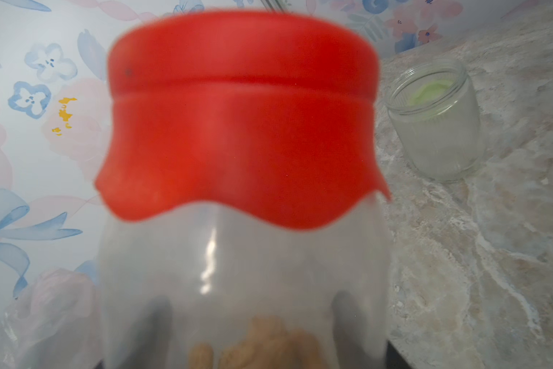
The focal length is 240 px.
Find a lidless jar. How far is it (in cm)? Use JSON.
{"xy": [436, 128], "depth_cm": 26.3}
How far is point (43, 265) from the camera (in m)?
0.454
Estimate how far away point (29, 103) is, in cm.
44.1
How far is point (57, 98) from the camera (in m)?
0.462
